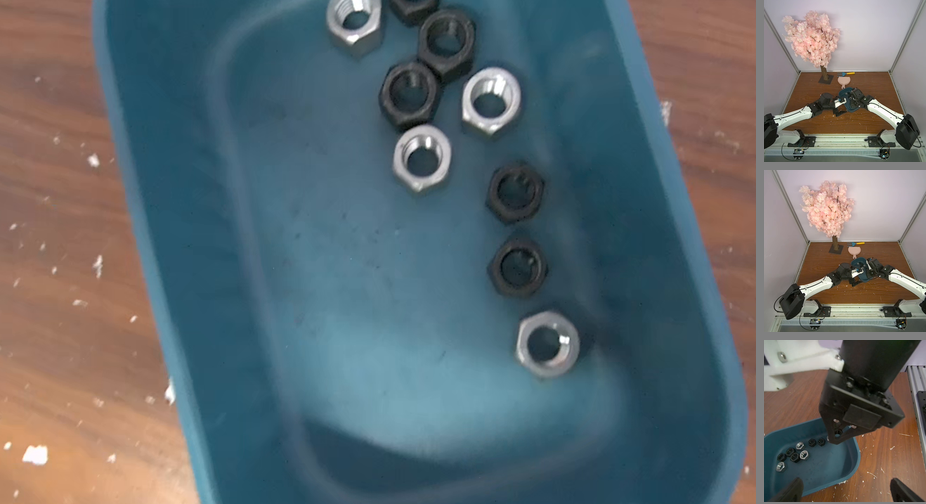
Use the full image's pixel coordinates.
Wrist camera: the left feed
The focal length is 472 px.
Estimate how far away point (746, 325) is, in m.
0.189
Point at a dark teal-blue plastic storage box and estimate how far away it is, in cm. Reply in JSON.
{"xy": [674, 456], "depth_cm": 15.2}
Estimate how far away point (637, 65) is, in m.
0.134
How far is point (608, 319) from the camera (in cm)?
18.6
